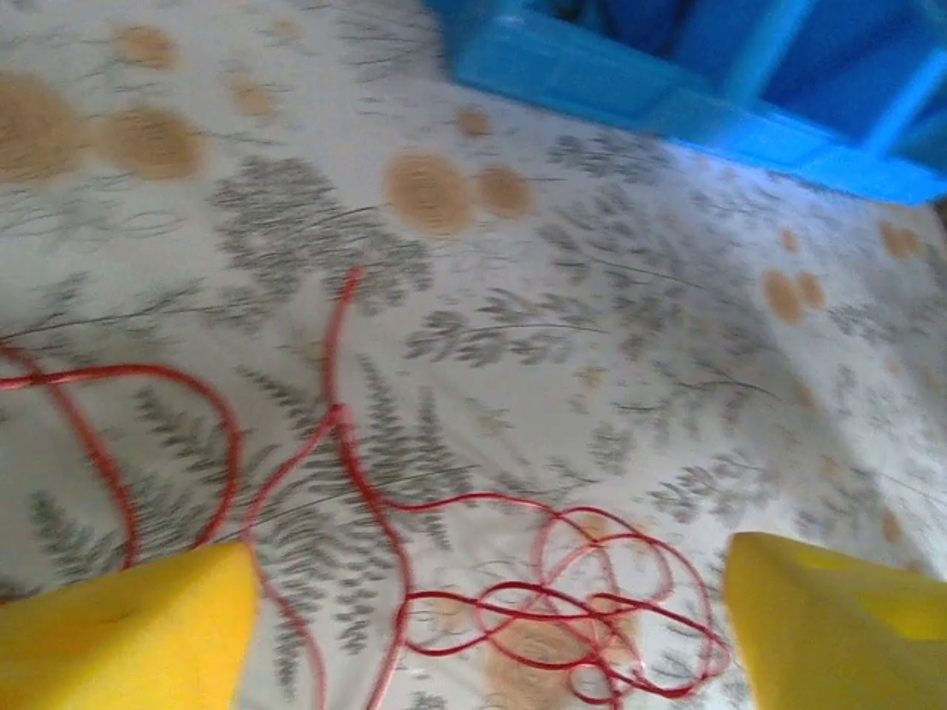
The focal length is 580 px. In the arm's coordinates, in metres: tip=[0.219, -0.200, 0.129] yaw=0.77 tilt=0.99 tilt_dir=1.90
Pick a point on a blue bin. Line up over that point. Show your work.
Blue bin: at (823, 92)
Going straight down, the gripper lands at: (298, 584)
Gap right in the image ≈ 0.309 m
Gap up in the image ≈ 0.319 m
Image right, in the arm's axes = (cos(yaw), sin(yaw)) = (cos(0.77), sin(0.77)) = (0.718, 0.696)
Image up, in the arm's axes = (-sin(yaw), cos(yaw)) = (-0.696, 0.718)
Move = gap right × image right + gap up × image up = 0.309 × (0.718, 0.696) + 0.319 × (-0.696, 0.718) = (0.000, 0.444) m
New position = tip + move = (0.219, -0.200) + (0.000, 0.444) = (0.219, 0.244) m
Length of the move = √(0.000² + 0.444²) = 0.444 m
Lined up already (within 0.02 m)? 0.444 ≥ 0.02, so no
